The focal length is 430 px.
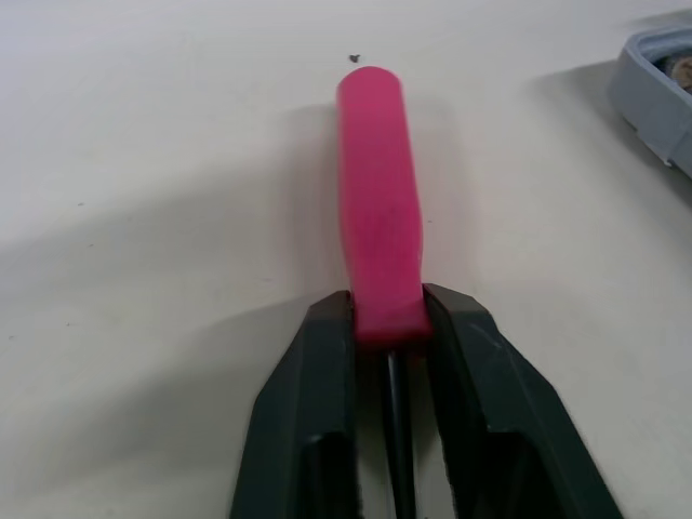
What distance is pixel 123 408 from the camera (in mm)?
89

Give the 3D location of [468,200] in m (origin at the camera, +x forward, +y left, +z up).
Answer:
(0.120, -0.034, 0.017)

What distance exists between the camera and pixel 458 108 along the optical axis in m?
0.14

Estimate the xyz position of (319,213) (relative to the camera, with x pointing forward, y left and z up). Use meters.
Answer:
(0.118, 0.008, 0.013)

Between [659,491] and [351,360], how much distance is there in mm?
69

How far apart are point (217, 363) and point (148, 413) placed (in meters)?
0.02

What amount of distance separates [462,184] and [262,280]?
6.3 cm

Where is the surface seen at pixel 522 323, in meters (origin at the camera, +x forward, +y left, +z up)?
(0.101, -0.042, -0.015)

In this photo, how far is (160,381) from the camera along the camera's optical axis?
0.09 m

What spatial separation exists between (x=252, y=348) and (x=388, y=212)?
0.04 metres

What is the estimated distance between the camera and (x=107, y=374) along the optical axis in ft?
0.30

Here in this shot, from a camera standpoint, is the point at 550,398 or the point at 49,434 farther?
the point at 49,434

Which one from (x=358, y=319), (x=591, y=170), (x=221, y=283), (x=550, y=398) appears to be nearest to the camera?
(x=550, y=398)

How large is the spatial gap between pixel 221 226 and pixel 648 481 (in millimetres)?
112

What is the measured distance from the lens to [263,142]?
0.13m

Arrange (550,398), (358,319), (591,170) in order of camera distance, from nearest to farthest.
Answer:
1. (550,398)
2. (358,319)
3. (591,170)

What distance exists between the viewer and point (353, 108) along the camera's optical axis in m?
0.12

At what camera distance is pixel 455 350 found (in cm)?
6.9

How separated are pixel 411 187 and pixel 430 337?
0.123 ft

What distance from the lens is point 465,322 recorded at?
73 mm

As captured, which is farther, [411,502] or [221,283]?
[221,283]

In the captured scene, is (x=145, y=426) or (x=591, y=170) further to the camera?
(x=591, y=170)

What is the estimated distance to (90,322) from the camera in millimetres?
99
